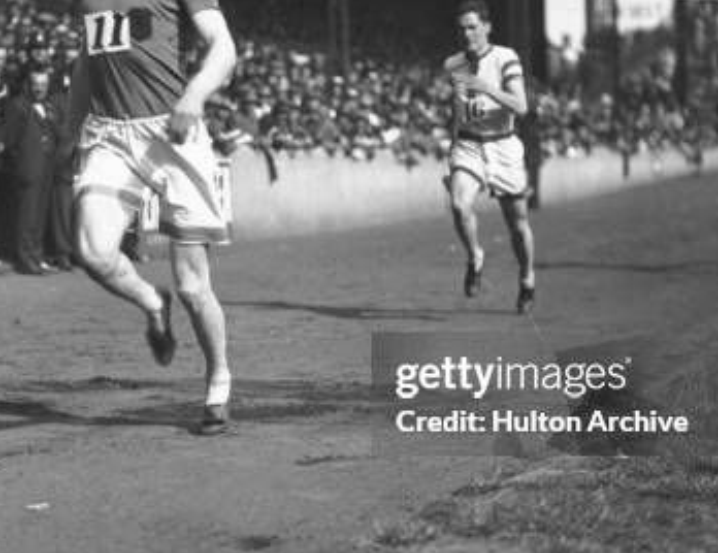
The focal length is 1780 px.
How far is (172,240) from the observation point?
6167 millimetres

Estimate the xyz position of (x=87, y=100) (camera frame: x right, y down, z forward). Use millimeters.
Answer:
(-961, -625, 6254)

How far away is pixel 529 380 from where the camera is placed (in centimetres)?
681

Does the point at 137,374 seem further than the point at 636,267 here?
No

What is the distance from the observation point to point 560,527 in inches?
174

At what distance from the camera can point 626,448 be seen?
18.4ft

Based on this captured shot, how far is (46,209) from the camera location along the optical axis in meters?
16.3

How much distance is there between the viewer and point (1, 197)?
1603 centimetres

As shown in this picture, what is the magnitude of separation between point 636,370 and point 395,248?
12306 mm

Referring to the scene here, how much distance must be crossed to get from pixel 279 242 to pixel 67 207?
5972mm

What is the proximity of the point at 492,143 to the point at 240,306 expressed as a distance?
2.07m

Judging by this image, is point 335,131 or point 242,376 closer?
point 242,376

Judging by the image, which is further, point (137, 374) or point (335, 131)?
point (335, 131)

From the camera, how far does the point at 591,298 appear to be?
12479mm

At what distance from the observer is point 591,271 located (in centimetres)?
1518

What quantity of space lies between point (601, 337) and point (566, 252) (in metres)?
8.05

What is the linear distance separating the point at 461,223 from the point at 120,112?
5640 millimetres

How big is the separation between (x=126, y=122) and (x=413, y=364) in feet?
4.49

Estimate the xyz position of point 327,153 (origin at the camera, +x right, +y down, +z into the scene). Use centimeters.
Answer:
(-45, -172, 2496)

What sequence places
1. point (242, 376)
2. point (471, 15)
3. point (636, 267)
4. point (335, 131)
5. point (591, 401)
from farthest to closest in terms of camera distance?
point (335, 131), point (636, 267), point (471, 15), point (242, 376), point (591, 401)

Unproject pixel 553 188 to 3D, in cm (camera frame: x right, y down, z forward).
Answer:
(396, -179, 3644)

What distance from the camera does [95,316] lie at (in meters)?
11.3

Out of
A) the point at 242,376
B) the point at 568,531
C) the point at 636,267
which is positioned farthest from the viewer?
the point at 636,267
